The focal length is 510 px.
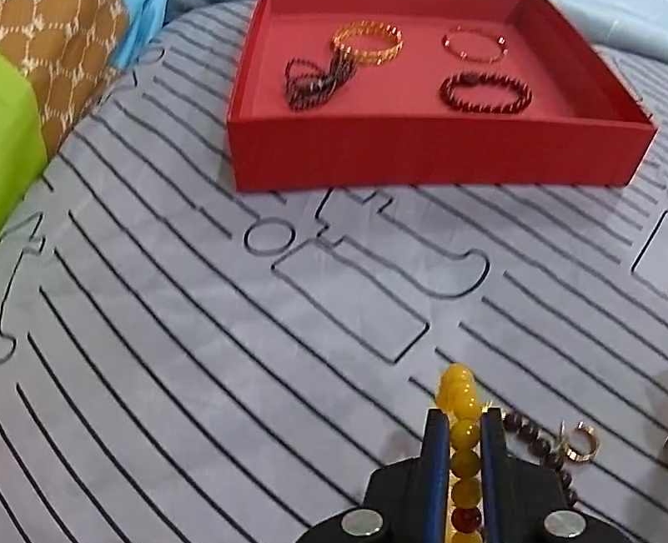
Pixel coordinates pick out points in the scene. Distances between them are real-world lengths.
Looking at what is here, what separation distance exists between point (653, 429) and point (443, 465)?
157 mm

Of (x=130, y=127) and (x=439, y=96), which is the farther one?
(x=439, y=96)

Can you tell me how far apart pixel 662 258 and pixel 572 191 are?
0.225 ft

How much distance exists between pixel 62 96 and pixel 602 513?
397 mm

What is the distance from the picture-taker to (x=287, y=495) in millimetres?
181

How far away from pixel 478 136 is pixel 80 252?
0.717 feet

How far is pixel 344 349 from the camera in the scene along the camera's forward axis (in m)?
0.219

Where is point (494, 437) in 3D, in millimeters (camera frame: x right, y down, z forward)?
(33, 35, 99)

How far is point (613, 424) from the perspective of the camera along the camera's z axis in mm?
193

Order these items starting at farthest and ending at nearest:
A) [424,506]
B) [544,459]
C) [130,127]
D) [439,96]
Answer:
[439,96] → [130,127] → [544,459] → [424,506]

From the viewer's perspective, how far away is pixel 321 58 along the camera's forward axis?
0.372 meters

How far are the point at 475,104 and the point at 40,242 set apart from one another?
0.287 metres

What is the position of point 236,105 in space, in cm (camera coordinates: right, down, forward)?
(-5.4, -8.6, 25.9)

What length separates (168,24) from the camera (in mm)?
432

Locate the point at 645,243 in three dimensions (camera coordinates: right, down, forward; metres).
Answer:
(0.179, -0.018, 0.258)

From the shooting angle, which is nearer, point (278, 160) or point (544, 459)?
point (544, 459)

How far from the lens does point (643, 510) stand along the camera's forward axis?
0.548 ft

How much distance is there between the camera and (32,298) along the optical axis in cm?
23.3

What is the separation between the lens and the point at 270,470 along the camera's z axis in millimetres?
188

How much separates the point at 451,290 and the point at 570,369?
0.220ft

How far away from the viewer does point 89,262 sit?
247 millimetres

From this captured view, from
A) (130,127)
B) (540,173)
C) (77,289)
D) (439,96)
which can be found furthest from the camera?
(439,96)

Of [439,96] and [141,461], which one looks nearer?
[141,461]
